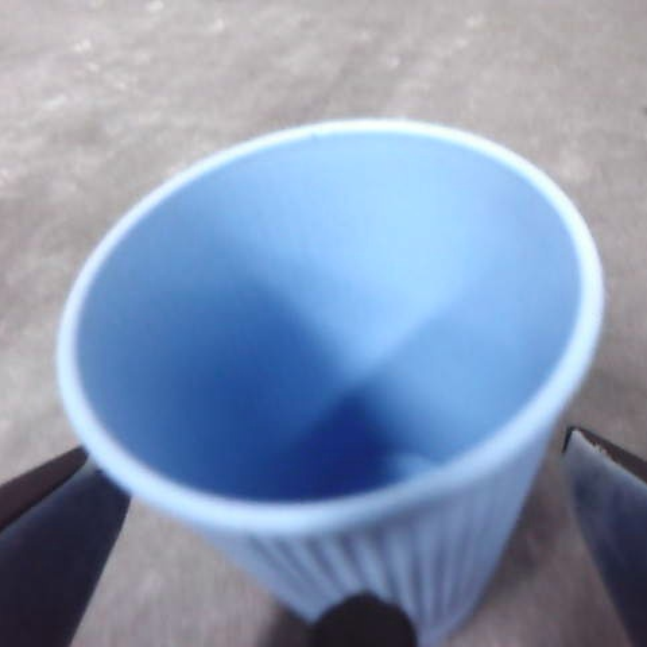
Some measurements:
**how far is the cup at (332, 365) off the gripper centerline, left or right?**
left: 0.2 inches

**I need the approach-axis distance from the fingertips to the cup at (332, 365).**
1.1 inches

